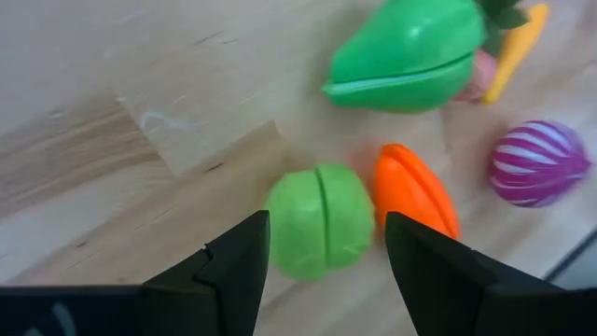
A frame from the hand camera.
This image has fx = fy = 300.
Input: If the orange carrot seen at (x=523, y=35) were slid straight toward the green ball seen at (x=320, y=206), would it move right or left across the image?
Output: left
Input: If they were exactly equal in size, which would fill more of the frame: the green ball seen at (x=320, y=206) or the orange carrot seen at (x=523, y=35)?
Output: the green ball
Input: If a robot told to pick up whichever of the green ball seen at (x=320, y=206) or the orange carrot seen at (x=523, y=35) is on the right grabbed the wrong one, which did it grab?
Output: the green ball
